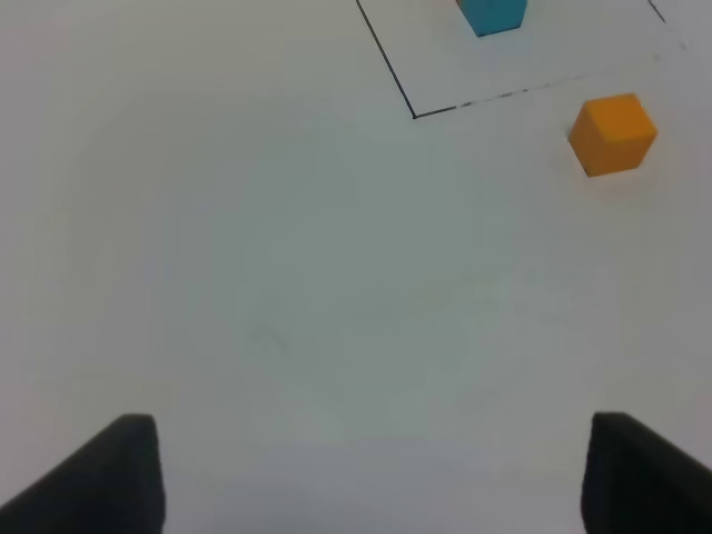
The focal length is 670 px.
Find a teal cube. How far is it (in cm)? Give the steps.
Location: (493, 22)
Edges: (466, 18), (522, 18)
Apparent size = 522 − 466 = 56 px
Physical size ≈ 4.5 cm
Distance = focal length × physical size ÷ apparent size = 670 × 4.5 ÷ 56 = 53.8 cm
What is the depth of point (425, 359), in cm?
42.0
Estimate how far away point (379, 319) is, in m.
0.433
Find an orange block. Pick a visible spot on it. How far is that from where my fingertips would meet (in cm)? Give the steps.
Where the fingertips would meet: at (380, 435), depth ≈ 12.4 cm
Orange block: at (614, 132), depth ≈ 46.8 cm
Forward = object depth − fingertip depth = 46.8 − 12.4 = 34.4 cm
Right of the fingertips ≈ 17.0 cm
Down from the fingertips ≈ -12.5 cm
Total distance = √(forward² + right² + down²) = √(34.4² + 17.0² + (-12.5)²) = 40.4 cm
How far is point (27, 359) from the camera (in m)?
0.414
